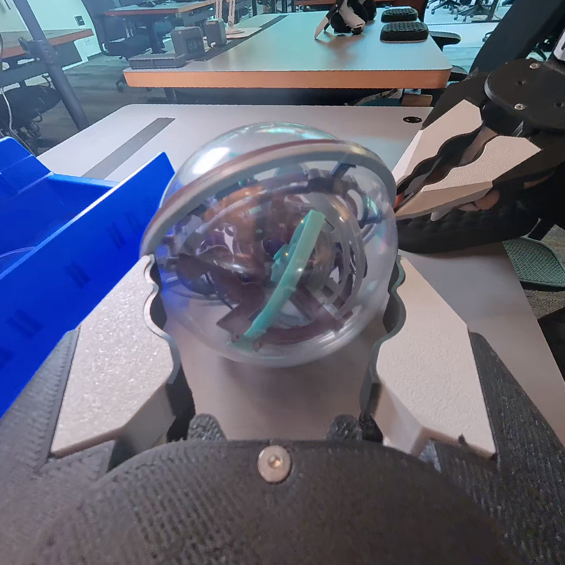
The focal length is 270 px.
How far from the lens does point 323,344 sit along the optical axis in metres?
0.157

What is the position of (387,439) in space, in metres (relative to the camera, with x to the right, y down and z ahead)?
(0.027, 0.040, 0.073)

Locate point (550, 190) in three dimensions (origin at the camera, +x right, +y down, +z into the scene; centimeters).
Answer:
(26.0, -9.0, 27.1)

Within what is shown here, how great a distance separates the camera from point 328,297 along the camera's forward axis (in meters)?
0.144

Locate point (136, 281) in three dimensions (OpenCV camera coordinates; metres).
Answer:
(-0.056, 0.000, 0.104)

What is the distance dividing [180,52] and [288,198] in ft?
2.793

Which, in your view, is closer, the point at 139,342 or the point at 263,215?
the point at 139,342

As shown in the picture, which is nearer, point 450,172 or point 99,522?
point 99,522

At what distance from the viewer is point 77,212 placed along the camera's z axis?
14.77 inches

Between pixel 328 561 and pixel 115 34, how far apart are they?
4.607 meters

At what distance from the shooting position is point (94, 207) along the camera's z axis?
20.9 centimetres

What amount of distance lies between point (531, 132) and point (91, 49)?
6.784 m

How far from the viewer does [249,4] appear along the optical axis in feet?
13.638

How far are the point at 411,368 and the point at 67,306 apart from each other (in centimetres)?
24.9

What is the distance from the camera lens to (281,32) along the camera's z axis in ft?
3.116

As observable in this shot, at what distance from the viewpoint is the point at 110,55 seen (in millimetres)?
3063

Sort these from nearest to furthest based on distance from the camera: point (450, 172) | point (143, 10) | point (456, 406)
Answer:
1. point (456, 406)
2. point (450, 172)
3. point (143, 10)

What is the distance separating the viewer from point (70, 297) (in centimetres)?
21.4

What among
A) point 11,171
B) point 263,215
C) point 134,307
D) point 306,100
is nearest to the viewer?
point 134,307

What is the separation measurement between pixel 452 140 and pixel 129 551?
253 mm

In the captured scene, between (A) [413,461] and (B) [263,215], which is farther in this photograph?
(B) [263,215]

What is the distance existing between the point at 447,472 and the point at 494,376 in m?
0.032

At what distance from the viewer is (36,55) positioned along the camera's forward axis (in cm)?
53.3
